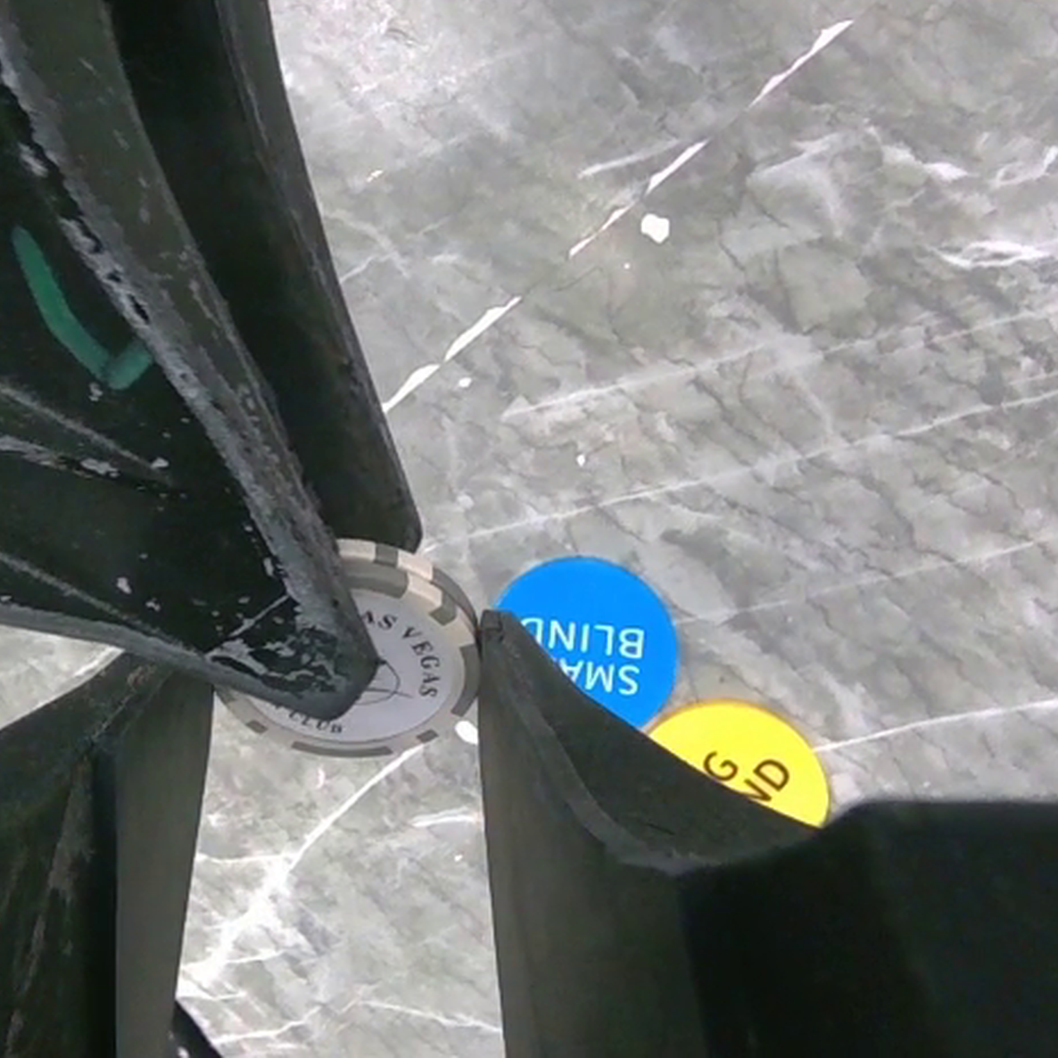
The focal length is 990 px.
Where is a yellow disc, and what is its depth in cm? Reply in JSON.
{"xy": [724, 738], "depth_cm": 25.4}
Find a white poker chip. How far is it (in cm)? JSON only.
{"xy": [417, 695], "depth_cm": 14.5}
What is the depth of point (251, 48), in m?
0.112
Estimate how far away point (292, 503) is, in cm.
10.3
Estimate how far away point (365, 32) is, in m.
0.253
